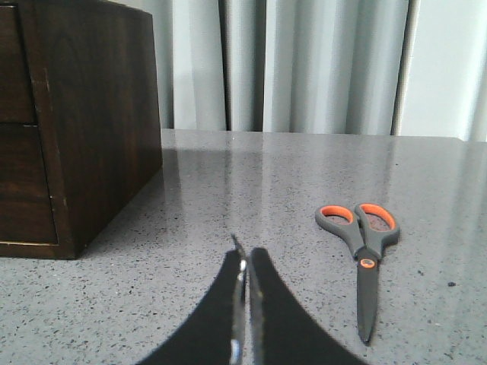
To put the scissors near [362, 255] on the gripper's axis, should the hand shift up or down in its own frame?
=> Down
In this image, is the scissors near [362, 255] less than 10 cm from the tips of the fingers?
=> Nope
